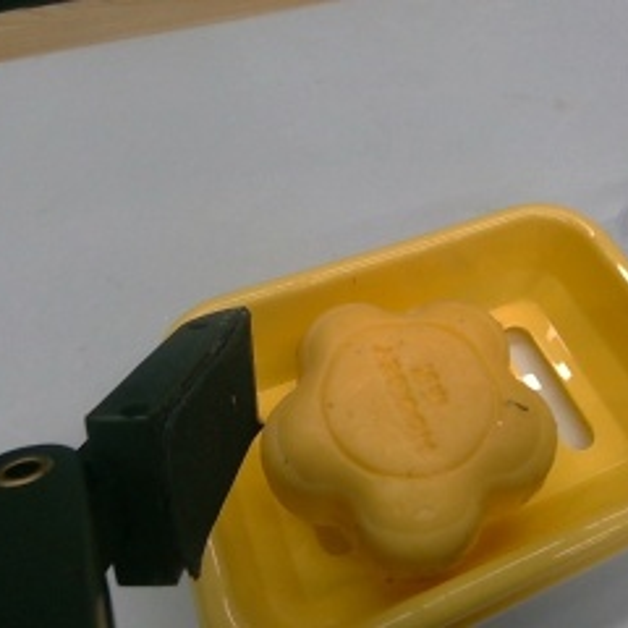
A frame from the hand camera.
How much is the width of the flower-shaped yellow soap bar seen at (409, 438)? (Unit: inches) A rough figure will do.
approximately 2in
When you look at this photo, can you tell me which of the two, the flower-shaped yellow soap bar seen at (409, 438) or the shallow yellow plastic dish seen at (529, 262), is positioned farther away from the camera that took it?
the shallow yellow plastic dish
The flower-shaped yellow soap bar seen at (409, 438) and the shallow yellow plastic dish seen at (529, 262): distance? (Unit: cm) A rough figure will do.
approximately 8cm
